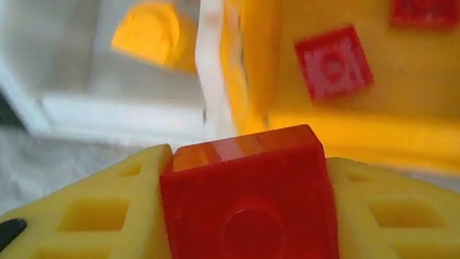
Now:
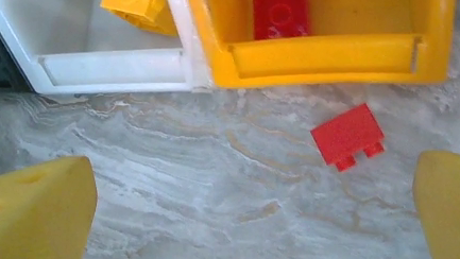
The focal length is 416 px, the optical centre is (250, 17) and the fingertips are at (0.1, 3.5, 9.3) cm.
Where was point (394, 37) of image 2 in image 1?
out of view
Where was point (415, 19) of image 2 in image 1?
out of view
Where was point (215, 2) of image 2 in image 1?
[251, 68]
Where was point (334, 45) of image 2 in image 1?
[388, 126]
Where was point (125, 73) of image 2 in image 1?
[137, 125]
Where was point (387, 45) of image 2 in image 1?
[452, 135]
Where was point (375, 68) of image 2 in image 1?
[432, 155]
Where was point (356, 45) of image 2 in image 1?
[415, 129]
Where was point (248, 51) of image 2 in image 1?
[284, 119]
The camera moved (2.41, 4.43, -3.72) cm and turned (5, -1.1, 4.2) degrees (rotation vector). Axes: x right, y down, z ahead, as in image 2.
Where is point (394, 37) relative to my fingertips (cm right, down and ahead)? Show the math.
Same point in image 1: out of view, so can't triangulate
Depth ≈ 19.9 cm
Right of the camera = (x - centre x) × depth / focal length = (394 - 250) × 19.9 / 416 = 6.9 cm
Down from the camera = (y - centre y) × depth / focal length = (37 - 17) × 19.9 / 416 = 1.0 cm
From the fingertips = (right, down, depth) - fingertips = (6.9, 1.0, 19.9) - (0.1, 3.5, 9.3) = (6.8, -2.5, 10.6) cm
Between the fingers? no
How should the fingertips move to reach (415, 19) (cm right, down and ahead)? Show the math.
Same point in image 1: out of view, so can't triangulate
Depth ≈ 22.2 cm
Right of the camera = (x - centre x) × depth / focal length = (415 - 250) × 22.2 / 416 = 8.8 cm
Down from the camera = (y - centre y) × depth / focal length = (19 - 17) × 22.2 / 416 = 0.1 cm
From the fingertips = (right, down, depth) - fingertips = (8.8, 0.1, 22.2) - (0.1, 3.5, 9.3) = (8.7, -3.4, 12.9) cm
Between the fingers? no
